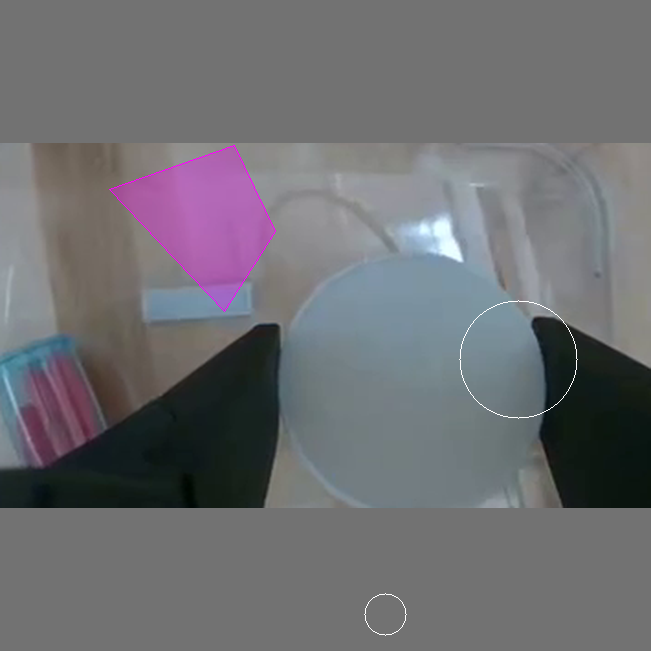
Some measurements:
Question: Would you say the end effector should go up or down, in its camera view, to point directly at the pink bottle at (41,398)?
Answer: down

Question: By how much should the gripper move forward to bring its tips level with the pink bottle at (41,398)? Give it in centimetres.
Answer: 4

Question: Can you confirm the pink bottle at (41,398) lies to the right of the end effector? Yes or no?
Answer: No.

